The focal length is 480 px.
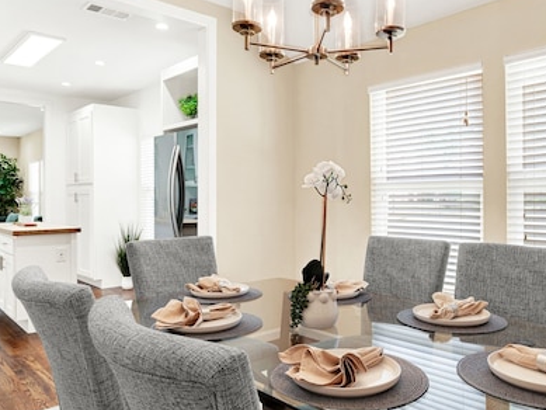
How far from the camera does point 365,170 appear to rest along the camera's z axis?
3516mm

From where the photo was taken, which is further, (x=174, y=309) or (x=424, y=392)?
(x=174, y=309)

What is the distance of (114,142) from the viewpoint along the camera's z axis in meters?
6.18

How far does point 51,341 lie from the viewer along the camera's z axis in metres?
1.23

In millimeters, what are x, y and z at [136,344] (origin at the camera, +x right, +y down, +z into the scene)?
(-200, 207, 729)

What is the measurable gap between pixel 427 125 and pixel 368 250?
1169 mm

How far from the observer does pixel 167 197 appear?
478cm

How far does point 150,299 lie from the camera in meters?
2.11

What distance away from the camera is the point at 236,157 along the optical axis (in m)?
3.64

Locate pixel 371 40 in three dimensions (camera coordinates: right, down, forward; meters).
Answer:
(0.72, -1.20, 3.41)

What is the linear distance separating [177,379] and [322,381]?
1.54 ft

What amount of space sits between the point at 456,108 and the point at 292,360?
2.32 meters

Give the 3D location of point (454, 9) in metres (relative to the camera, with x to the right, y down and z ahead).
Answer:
(1.13, -1.22, 2.89)

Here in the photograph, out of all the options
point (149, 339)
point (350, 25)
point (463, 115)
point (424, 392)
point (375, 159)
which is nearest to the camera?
point (149, 339)

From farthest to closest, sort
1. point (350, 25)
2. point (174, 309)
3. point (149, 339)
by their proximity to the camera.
1. point (350, 25)
2. point (174, 309)
3. point (149, 339)

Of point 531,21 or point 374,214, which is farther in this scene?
point 374,214

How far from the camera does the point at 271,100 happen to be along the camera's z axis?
3.87 metres

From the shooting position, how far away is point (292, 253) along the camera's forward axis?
13.2 ft

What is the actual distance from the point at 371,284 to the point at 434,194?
1066mm

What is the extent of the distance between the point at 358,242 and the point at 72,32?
3045 mm

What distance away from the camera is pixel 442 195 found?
3.09 metres

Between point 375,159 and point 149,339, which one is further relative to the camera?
point 375,159

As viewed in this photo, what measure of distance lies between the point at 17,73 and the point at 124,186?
5.62 ft
